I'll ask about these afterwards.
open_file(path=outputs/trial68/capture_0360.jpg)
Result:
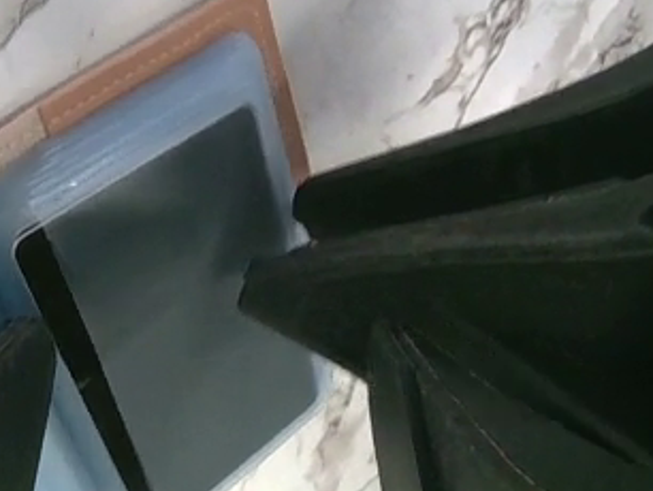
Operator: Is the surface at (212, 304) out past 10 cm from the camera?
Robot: yes
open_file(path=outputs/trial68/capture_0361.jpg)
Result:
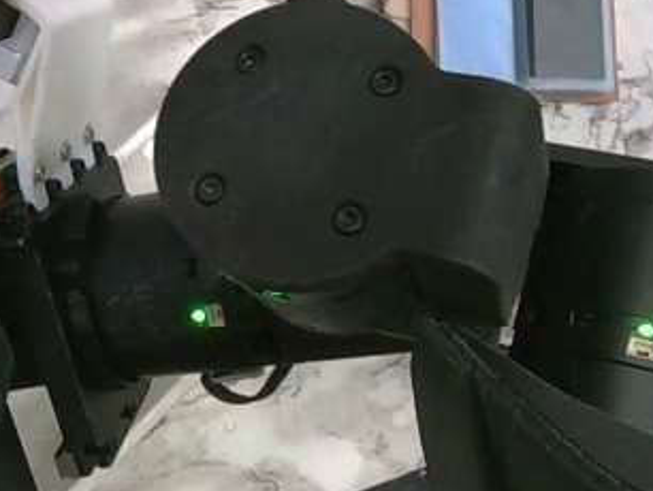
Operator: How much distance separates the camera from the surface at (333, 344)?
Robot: 23.0 cm
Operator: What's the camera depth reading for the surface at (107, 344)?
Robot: 23.5 cm
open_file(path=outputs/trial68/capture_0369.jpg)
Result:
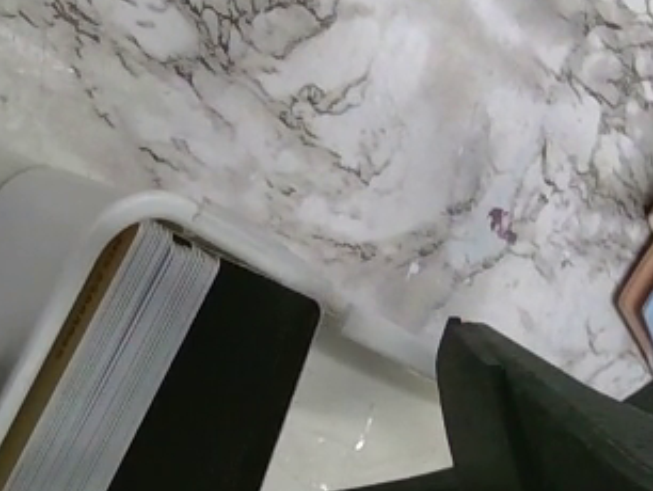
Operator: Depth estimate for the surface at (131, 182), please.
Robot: 21.3 cm
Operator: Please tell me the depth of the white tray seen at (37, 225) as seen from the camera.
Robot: 16.3 cm
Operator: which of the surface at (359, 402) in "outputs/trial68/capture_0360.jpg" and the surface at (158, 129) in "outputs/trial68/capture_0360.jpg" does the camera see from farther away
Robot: the surface at (359, 402) in "outputs/trial68/capture_0360.jpg"
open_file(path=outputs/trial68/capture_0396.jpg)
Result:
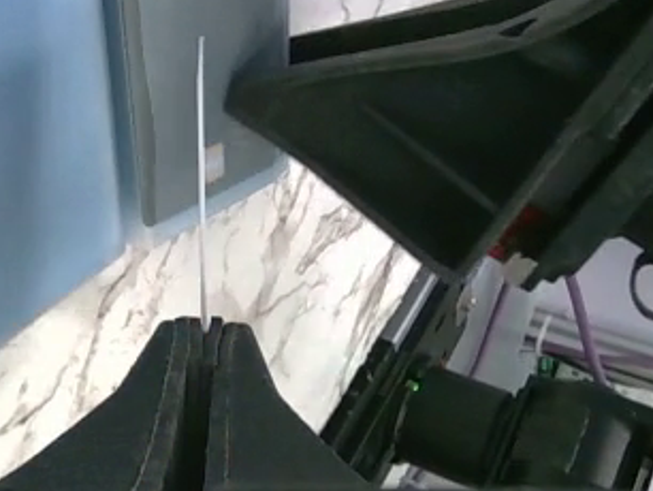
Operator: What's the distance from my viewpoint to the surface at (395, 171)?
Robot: 22.9 cm
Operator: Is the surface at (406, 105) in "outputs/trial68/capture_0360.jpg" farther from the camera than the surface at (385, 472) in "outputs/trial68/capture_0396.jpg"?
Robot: no
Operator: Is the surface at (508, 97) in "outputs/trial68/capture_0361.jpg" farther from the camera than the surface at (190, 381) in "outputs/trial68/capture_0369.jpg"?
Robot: no
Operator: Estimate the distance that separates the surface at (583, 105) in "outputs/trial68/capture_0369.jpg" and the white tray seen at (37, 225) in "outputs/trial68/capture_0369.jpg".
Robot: 25.2 cm
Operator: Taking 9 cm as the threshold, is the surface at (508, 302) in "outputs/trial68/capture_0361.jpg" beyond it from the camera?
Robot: yes
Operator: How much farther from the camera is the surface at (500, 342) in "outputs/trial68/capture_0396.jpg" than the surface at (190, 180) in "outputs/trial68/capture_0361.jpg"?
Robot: 58.7 cm
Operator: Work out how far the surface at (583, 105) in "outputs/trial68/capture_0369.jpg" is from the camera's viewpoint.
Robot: 34.9 cm
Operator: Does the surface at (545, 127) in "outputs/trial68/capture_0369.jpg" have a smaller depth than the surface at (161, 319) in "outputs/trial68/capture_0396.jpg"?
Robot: no
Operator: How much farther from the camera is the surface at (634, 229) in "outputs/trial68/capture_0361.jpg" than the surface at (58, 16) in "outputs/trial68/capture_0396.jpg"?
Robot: 3.0 cm
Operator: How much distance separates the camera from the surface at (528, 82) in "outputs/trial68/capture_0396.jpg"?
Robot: 20.8 cm
